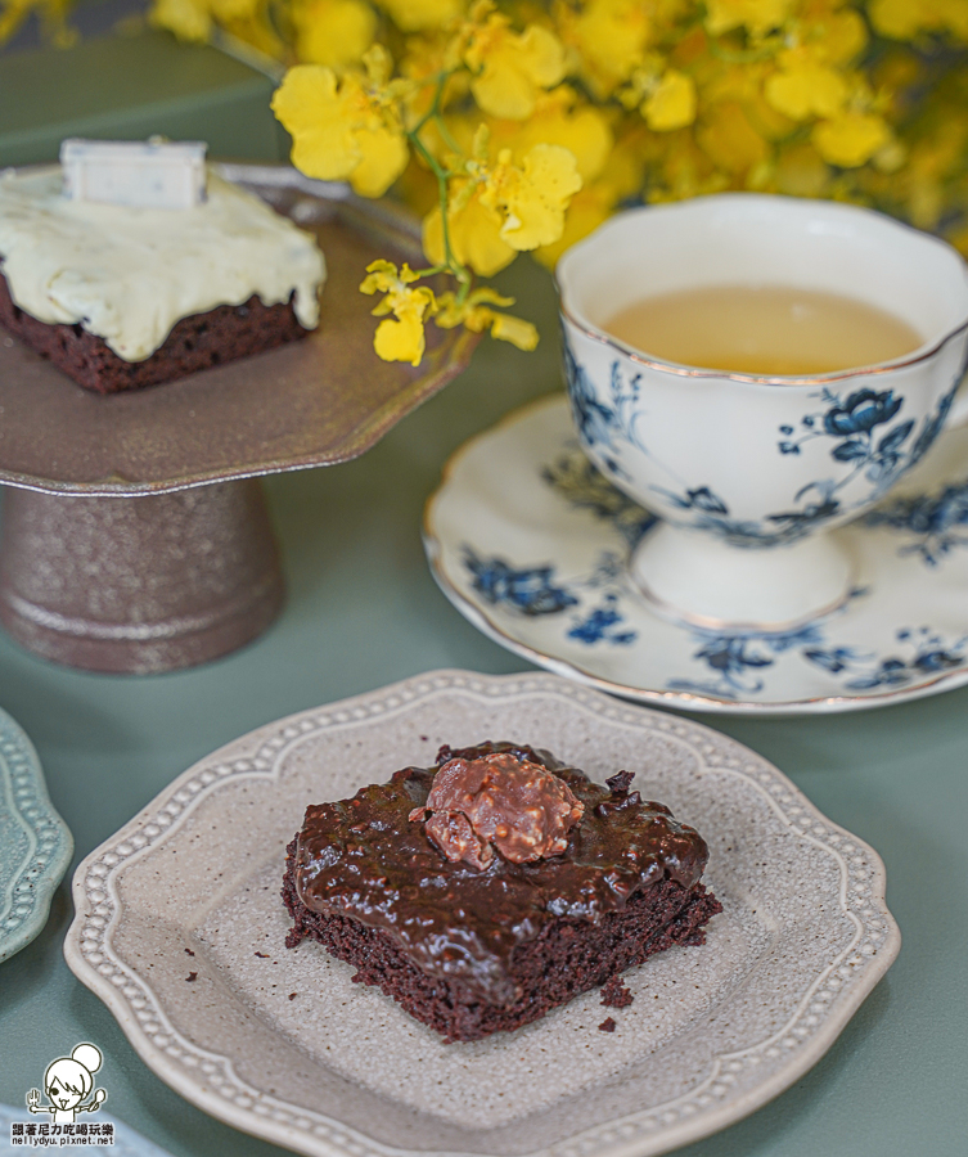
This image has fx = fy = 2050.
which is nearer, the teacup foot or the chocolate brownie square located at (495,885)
Going with the chocolate brownie square.

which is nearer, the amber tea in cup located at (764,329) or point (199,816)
Going with point (199,816).

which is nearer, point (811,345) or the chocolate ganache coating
Going with the chocolate ganache coating.

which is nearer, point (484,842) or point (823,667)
Going with point (484,842).

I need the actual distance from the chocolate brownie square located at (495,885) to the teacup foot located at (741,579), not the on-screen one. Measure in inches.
Straight line: 5.2 inches.

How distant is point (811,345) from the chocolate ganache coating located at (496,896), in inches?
They're about 6.5 inches apart.

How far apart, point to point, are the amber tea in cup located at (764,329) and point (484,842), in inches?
About 6.2 inches.

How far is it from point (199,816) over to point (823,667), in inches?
Looks like 5.8 inches.

